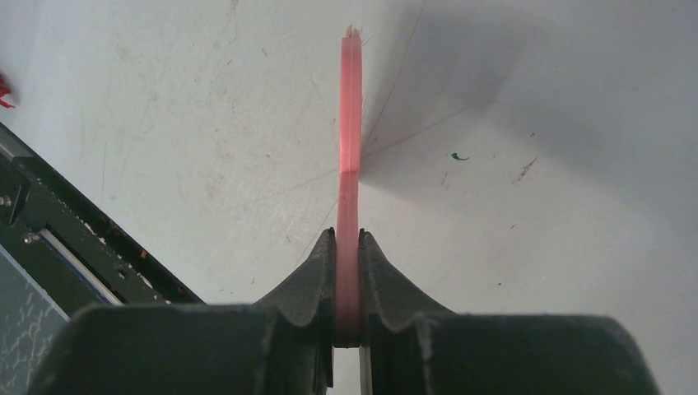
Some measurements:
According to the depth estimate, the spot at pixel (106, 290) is 16.0 inches from the camera.
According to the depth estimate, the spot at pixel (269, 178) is 12.5 inches from the camera.
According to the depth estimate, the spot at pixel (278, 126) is 12.2 inches from the camera.
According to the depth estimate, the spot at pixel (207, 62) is 13.0 inches from the camera.
